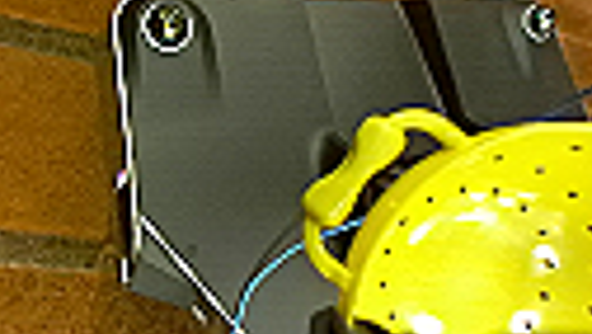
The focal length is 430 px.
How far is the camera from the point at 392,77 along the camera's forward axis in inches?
22.57

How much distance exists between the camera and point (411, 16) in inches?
23.98

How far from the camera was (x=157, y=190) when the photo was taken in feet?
1.300

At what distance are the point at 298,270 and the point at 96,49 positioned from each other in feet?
1.660

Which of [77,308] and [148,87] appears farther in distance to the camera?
[77,308]

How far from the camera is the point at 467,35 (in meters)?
0.603

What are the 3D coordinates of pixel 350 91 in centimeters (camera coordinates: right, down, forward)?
(6.8, -9.5, 54.0)

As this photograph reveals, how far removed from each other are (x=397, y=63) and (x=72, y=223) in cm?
53.0

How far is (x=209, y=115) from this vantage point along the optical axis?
1.428ft

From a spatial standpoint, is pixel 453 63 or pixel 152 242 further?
pixel 453 63

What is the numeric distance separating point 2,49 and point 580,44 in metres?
1.301

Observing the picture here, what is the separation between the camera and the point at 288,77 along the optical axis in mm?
479

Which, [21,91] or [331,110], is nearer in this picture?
[331,110]

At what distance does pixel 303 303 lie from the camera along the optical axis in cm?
42.6

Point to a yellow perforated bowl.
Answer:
(509, 242)

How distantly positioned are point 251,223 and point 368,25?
32.6 cm

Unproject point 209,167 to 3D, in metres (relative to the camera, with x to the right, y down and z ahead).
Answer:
(-0.087, 0.000, 0.422)

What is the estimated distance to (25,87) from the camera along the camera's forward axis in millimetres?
627
